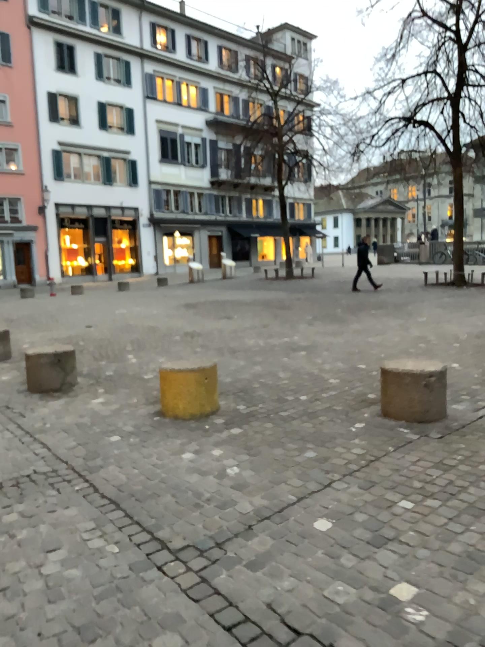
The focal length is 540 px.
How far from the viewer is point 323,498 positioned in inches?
115

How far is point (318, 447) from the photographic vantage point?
366cm

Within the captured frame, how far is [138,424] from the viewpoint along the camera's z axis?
4324mm

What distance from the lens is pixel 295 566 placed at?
7.65ft

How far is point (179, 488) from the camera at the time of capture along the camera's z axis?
3162mm

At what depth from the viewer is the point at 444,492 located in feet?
9.55

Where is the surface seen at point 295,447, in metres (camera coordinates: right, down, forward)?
(0.37, 0.89, 3.68)

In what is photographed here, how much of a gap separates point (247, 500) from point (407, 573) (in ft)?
3.21

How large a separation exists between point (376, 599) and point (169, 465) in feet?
5.66

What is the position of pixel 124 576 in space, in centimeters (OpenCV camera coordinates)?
(-50, 111, 231)

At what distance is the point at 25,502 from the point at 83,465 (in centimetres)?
58

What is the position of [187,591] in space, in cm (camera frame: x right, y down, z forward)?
(-22, 112, 220)

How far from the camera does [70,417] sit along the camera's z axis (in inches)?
184

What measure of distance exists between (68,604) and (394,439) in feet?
7.83

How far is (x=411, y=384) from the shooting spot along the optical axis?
159 inches

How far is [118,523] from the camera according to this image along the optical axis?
278 centimetres
